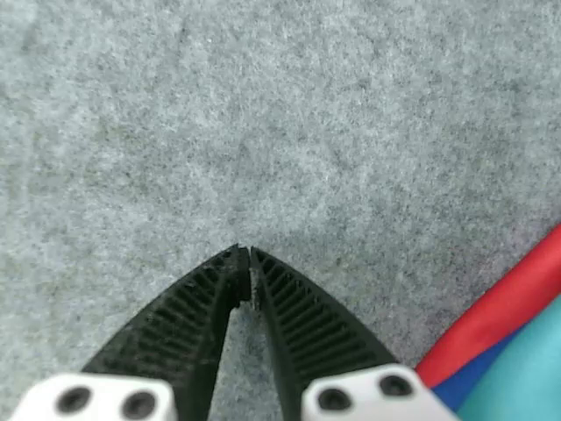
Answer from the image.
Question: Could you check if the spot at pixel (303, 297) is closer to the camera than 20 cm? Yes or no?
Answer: Yes

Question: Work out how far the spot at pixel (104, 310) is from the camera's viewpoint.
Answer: Around 13 cm.

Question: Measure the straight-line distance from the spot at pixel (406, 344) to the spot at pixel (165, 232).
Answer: The distance is about 9 cm.

